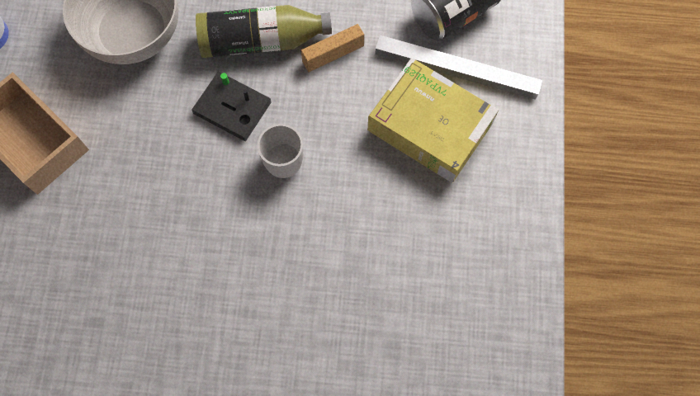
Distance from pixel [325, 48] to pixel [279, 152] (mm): 159
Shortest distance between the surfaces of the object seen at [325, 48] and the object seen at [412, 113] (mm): 77
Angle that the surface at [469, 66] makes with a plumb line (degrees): 90
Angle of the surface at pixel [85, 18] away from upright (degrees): 37
